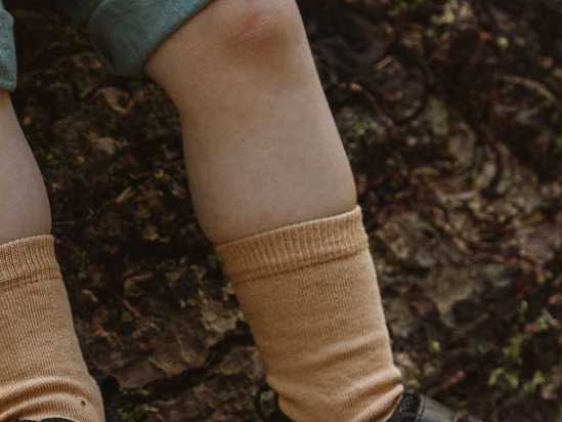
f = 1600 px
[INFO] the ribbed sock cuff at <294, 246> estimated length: 5.7 cm
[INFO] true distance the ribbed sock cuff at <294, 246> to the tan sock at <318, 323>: 3.3 cm
